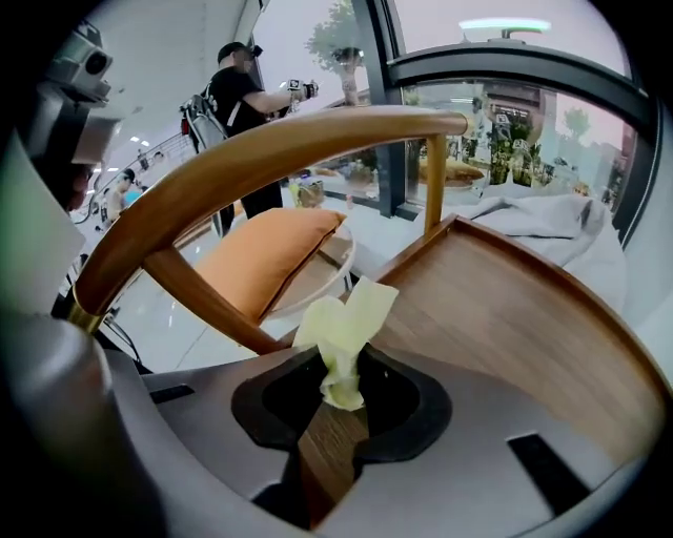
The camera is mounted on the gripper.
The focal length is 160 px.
- How far off is the curved wooden rail near 263,158 from whoever took this picture?
- 57 millimeters.
- Camera-to-cloth near 342,322 range?
- 98 millimeters.
- is point 470,352 behind point 263,293 depth-wise
Yes or no?
- No.
- I need to know: is point 475,288 nearer the camera than point 389,359 is? Yes or no?
- No.
- Point 212,282 or point 414,148: which one is nearer the camera?
- Point 212,282.
- Range to point 251,288?
- 352 millimeters.
- what is distance between point 389,359 and point 263,293
- 354 millimeters.
